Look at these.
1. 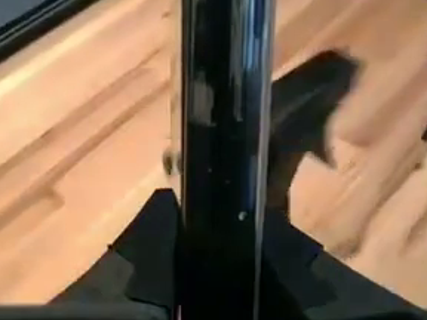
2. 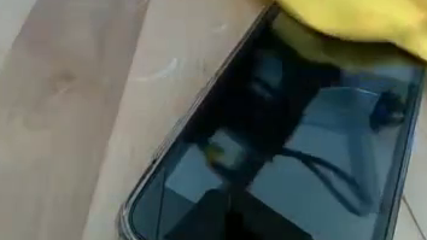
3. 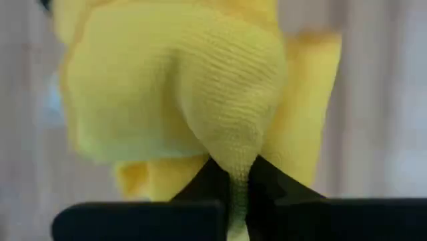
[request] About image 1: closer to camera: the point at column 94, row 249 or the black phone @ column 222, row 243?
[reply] The black phone @ column 222, row 243 is the nearer one.
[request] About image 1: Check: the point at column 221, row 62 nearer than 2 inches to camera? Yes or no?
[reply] No
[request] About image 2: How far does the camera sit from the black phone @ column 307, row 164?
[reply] The depth is 4.9 inches.
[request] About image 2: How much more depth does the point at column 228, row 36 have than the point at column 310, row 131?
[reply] About 0.9 inches further away.
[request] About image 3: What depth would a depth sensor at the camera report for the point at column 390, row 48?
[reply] Around 6.8 inches.
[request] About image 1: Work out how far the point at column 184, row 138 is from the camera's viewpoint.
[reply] Roughly 2.8 inches.
